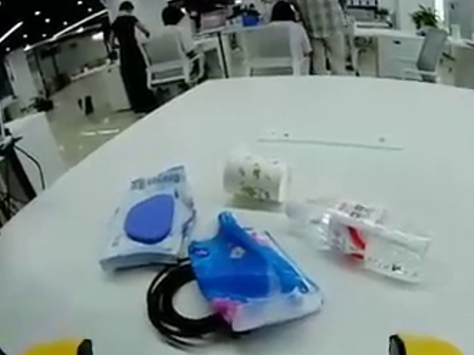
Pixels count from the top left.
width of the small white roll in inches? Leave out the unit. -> 2.3
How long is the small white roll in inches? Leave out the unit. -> 3.4
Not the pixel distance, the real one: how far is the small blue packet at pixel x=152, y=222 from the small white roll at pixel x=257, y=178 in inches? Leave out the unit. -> 6.1
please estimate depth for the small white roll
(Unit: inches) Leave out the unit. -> 15.8
